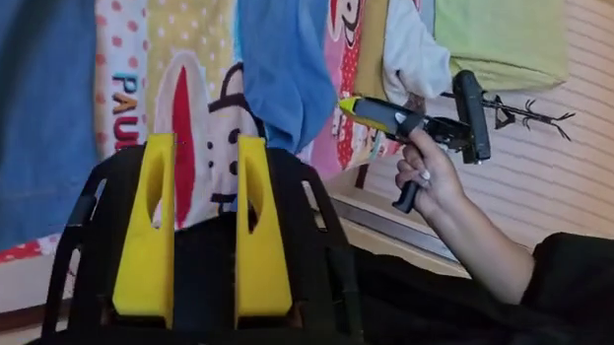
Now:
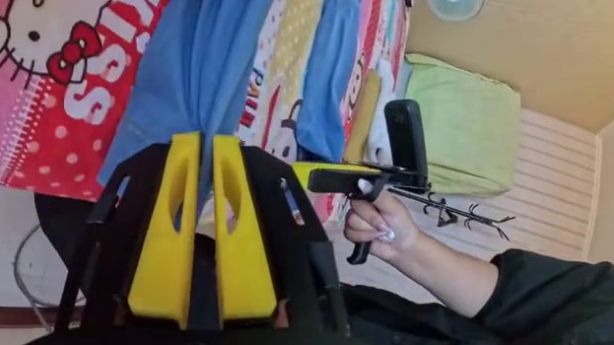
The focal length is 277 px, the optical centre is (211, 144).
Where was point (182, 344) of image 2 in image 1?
on the gripper
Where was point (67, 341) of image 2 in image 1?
on the gripper
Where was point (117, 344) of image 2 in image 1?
on the gripper
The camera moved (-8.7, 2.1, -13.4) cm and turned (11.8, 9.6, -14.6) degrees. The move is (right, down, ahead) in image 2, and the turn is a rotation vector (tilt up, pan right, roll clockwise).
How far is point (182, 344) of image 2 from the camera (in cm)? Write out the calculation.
Same point in image 1: it moves with the camera, so can't triangulate
Depth by eye: about 4.9 cm
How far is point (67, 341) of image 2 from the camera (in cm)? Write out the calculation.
Same point in image 1: it moves with the camera, so can't triangulate
Depth by eye: about 4.7 cm
